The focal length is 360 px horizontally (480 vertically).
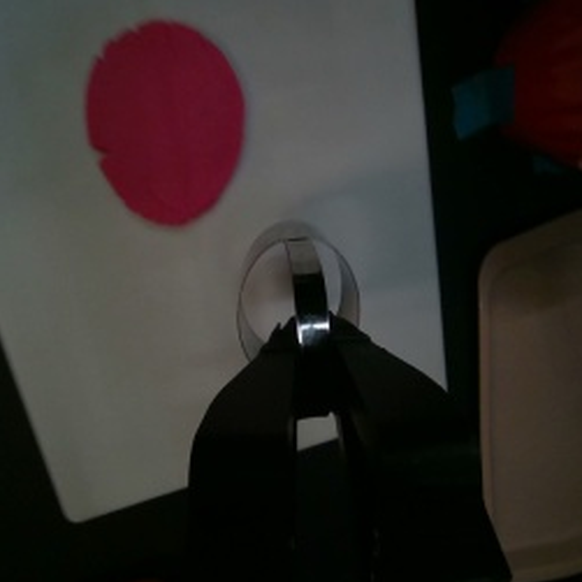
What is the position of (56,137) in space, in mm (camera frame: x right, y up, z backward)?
(-118, 58, -182)

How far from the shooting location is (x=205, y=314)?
8.17 inches

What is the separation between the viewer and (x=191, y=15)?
17.9 centimetres

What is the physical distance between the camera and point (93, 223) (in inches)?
7.53

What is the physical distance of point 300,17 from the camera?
0.607 ft

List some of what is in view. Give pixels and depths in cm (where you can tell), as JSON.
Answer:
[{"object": "dough", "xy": [165, 119], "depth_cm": 18.5}, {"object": "board", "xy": [344, 135], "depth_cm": 19.8}, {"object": "cutter", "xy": [304, 286]}]

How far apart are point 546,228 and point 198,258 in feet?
0.68

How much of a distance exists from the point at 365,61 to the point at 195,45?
88 mm

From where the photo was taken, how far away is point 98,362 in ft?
0.67

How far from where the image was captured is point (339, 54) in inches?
7.49

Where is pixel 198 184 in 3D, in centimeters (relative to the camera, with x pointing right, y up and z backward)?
(-4.9, 4.3, -19.3)

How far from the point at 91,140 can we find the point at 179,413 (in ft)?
0.40

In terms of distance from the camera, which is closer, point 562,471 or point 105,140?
point 105,140

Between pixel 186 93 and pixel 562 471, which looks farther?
pixel 562 471

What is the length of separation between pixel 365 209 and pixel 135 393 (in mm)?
155

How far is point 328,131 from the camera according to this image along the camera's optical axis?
19.7cm

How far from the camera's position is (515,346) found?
232 millimetres
